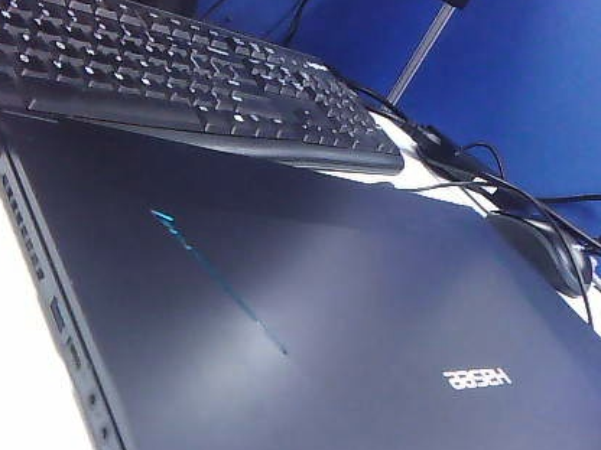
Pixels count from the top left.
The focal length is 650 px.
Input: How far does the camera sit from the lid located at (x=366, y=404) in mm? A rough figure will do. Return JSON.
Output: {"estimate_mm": 256}
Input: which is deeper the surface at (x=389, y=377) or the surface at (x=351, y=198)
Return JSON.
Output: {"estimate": "surface at (x=351, y=198)"}
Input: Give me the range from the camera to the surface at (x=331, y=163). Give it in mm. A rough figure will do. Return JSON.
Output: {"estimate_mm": 518}
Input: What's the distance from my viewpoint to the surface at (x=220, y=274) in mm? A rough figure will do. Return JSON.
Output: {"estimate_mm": 274}
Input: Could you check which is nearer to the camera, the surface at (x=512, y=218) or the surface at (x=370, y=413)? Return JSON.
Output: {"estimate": "surface at (x=370, y=413)"}
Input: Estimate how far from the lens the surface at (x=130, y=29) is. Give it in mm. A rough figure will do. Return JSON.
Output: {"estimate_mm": 443}
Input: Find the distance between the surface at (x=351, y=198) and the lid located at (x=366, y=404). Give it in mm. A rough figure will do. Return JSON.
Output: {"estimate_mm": 183}
